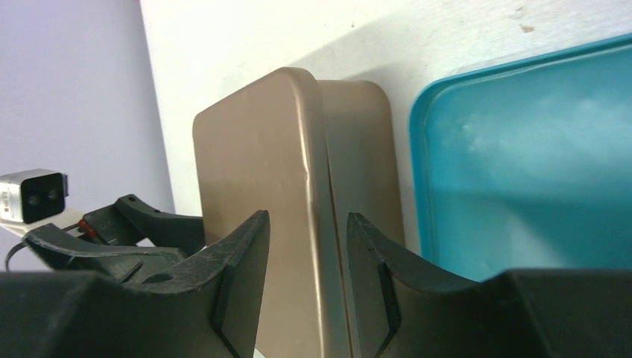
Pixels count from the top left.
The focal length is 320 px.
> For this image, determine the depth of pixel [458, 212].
Approximately 16.6 centimeters.
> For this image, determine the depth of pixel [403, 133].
Approximately 18.8 centimeters.
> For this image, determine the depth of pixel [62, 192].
Approximately 31.0 centimeters.
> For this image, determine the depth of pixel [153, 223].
Approximately 34.3 centimeters.
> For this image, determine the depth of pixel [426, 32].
Approximately 16.6 centimeters.
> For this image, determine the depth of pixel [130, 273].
Approximately 25.8 centimeters.
